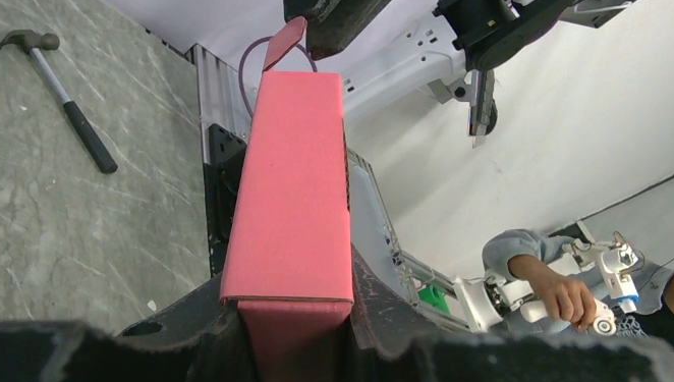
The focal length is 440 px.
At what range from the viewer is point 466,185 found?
1768 millimetres

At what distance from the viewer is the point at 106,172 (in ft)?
1.43

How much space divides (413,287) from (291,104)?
34.77 inches

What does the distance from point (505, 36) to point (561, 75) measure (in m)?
1.05

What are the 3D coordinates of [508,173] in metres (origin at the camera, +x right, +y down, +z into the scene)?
(0.686, -0.069, 1.779)

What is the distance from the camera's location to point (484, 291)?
108.5 centimetres

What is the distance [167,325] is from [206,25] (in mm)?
732

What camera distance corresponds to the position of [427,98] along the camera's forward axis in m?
1.26

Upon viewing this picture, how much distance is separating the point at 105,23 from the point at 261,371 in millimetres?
610

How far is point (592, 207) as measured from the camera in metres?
2.32

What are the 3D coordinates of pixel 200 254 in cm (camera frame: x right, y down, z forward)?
(-15.3, 7.0, 48.7)

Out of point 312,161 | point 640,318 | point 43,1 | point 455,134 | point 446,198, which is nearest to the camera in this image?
point 312,161

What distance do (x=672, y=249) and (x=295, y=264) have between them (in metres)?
2.73

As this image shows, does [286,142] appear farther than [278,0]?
No

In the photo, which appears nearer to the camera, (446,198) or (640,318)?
(640,318)

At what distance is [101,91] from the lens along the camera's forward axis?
495mm

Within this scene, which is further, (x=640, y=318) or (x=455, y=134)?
(x=455, y=134)

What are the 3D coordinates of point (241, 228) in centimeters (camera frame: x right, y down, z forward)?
(-2.0, 0.8, 9.1)

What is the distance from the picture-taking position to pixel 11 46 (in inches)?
16.66

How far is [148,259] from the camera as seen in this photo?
424 millimetres

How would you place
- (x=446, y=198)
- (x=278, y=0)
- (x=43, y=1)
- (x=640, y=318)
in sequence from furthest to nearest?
(x=446, y=198) → (x=640, y=318) → (x=278, y=0) → (x=43, y=1)

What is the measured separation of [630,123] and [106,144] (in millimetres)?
1876

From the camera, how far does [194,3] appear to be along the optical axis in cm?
68.3
